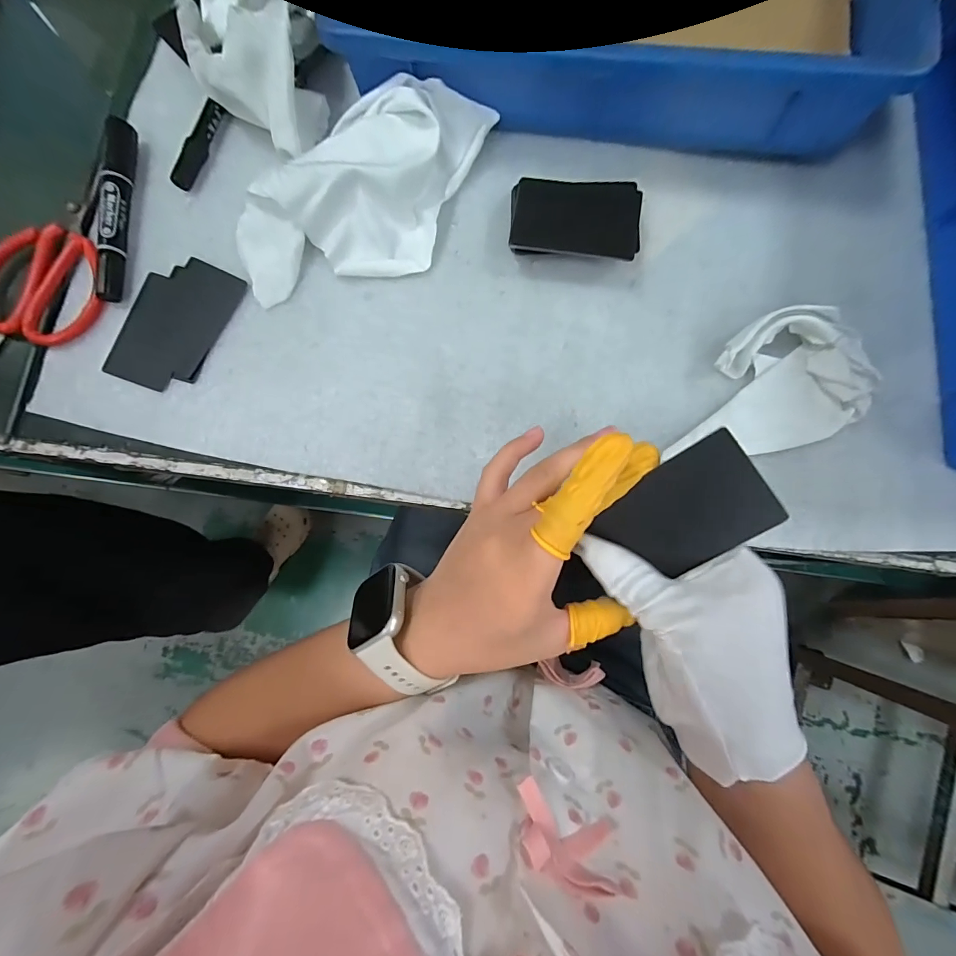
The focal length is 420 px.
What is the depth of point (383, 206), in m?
0.28
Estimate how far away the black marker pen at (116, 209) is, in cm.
31.8
